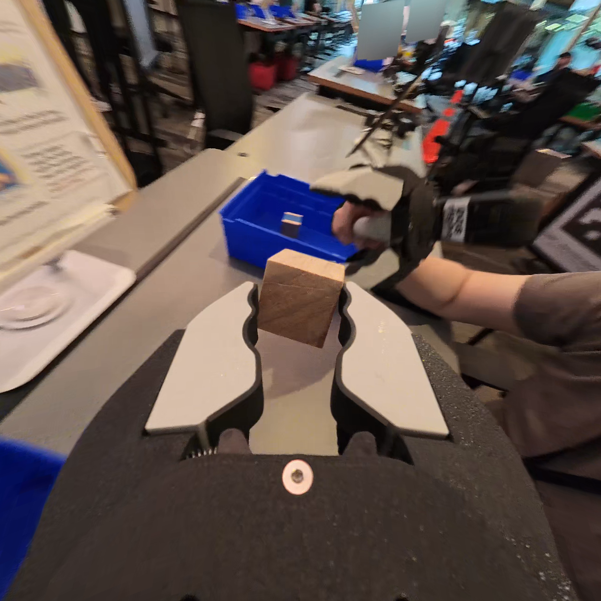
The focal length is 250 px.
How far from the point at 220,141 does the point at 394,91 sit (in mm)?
1268

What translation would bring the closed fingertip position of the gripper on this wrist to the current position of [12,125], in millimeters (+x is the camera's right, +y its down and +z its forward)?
(-276, -160, 98)

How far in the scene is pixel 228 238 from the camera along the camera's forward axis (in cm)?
47.5

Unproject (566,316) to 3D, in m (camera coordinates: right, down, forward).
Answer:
(0.352, 0.021, 0.334)

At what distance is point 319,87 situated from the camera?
5.409ft

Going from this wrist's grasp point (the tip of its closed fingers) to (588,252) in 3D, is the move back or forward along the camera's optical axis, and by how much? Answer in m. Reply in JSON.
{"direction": "forward", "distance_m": 0.491}

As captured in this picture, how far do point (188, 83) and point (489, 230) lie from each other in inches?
176.33

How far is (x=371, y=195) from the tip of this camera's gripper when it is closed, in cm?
12.2

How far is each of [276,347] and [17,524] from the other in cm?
31.2

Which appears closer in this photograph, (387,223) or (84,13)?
(387,223)

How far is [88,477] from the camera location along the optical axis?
52 mm

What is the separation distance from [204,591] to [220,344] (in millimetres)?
58

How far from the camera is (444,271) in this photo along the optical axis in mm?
441

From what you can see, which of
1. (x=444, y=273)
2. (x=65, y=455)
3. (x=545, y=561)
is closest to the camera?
(x=545, y=561)

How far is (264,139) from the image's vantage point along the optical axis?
3.352 ft

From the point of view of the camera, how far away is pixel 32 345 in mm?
333

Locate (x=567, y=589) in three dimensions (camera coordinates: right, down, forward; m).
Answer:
(0.043, 0.046, 0.041)

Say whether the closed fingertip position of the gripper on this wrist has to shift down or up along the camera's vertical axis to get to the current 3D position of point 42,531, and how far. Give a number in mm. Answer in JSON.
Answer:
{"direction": "down", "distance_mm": 49}

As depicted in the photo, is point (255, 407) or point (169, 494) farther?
point (255, 407)

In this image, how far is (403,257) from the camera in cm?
25.6

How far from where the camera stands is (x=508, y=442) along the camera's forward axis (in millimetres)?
60

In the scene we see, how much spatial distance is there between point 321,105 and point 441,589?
74.35 inches

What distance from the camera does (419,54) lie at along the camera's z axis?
3.343 meters

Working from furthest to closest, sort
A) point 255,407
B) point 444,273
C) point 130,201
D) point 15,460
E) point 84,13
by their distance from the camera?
point 84,13 > point 444,273 > point 130,201 > point 15,460 > point 255,407

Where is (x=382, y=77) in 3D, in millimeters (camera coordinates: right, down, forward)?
(636, -1719, 1943)

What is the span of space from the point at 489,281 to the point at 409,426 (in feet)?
1.541

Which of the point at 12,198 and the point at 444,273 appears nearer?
the point at 12,198
